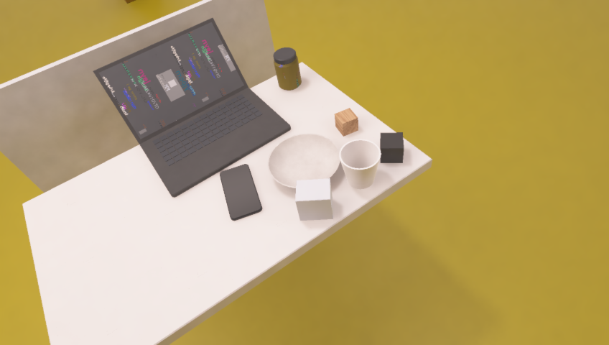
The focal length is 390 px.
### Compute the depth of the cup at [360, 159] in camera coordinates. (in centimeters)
82.6 centimeters

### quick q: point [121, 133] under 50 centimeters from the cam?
No

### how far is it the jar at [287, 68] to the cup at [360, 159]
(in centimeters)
33.6 centimeters

